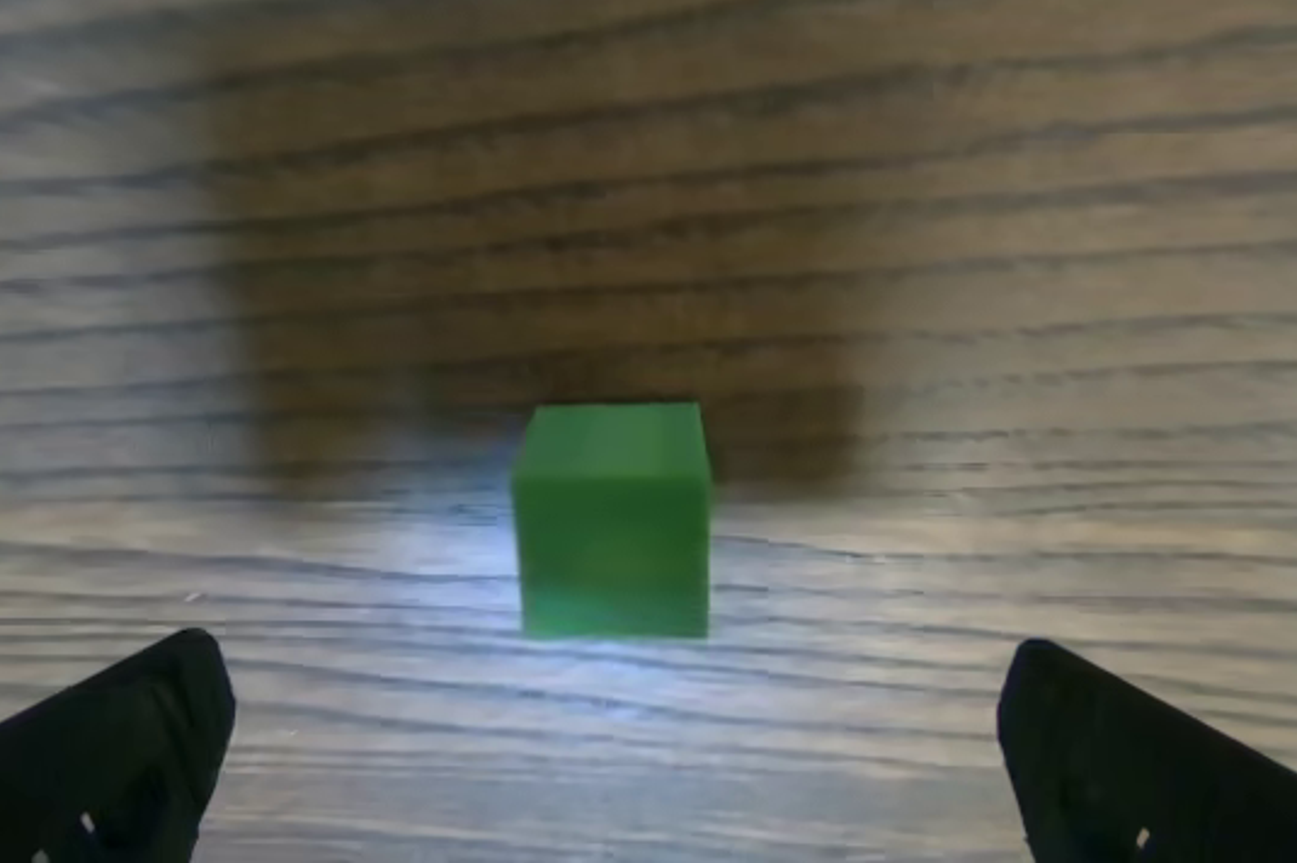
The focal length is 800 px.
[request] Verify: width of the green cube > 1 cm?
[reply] yes
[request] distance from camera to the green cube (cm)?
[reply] 10.3 cm
